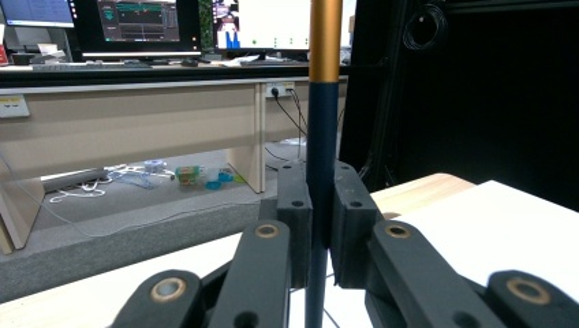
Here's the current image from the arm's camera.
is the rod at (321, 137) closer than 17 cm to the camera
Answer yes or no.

yes

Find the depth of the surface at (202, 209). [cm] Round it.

The camera is 175 cm from the surface at (202, 209).

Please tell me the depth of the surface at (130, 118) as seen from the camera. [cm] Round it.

I'd say 139 cm.

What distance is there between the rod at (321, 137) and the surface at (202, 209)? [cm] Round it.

It's about 176 cm.

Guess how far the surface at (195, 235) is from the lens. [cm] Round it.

I'd estimate 153 cm.

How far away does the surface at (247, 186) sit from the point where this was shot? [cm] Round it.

The surface at (247, 186) sits about 202 cm away.

